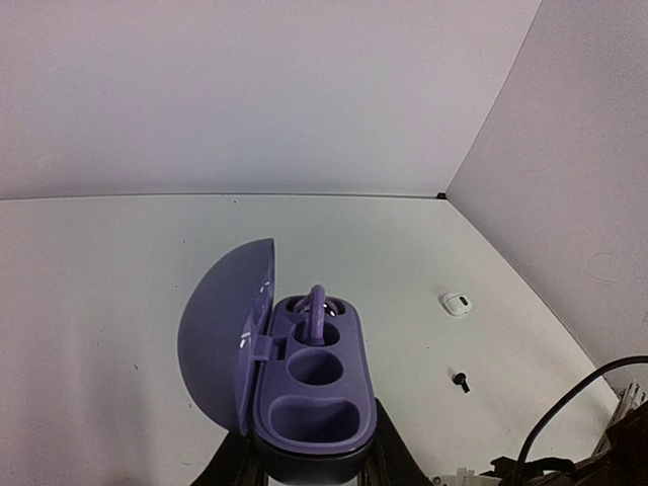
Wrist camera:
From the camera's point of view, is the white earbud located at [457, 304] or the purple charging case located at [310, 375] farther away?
The white earbud.
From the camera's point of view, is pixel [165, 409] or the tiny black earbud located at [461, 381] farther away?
The tiny black earbud located at [461, 381].
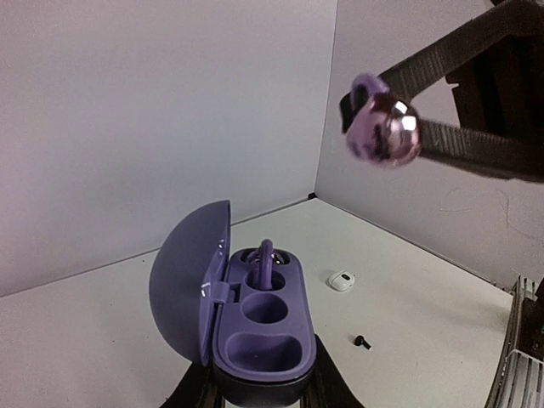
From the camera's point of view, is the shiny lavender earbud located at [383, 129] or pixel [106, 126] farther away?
Pixel [106, 126].
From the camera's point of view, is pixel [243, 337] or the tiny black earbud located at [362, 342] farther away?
The tiny black earbud located at [362, 342].
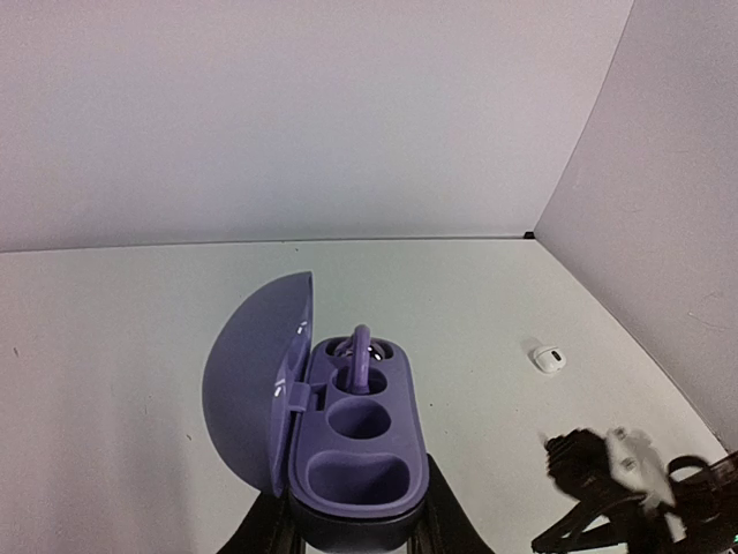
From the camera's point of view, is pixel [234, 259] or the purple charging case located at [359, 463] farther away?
Pixel [234, 259].
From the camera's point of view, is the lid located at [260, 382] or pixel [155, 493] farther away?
Pixel [155, 493].
